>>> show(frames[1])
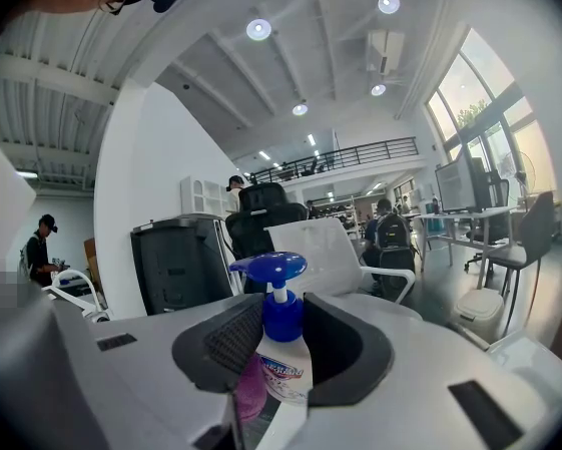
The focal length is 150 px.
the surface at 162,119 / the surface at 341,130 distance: 5.75 meters
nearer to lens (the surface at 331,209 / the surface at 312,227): The surface at 312,227
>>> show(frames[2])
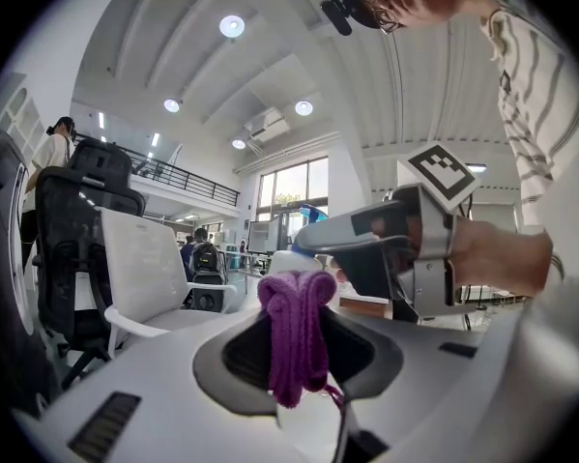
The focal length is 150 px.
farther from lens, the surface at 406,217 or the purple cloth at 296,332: The surface at 406,217
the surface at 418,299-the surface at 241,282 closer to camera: The surface at 418,299
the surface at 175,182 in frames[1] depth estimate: 2.05 meters
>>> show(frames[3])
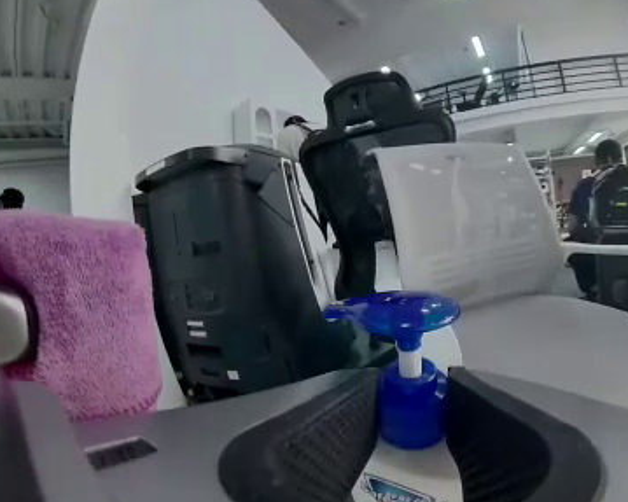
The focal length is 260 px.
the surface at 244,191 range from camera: 0.93 meters
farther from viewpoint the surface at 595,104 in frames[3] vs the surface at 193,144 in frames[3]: The surface at 595,104 in frames[3]
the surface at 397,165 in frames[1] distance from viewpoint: 4.44 meters
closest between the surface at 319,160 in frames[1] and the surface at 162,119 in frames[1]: The surface at 162,119 in frames[1]
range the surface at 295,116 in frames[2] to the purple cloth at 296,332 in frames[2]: 5.91 meters
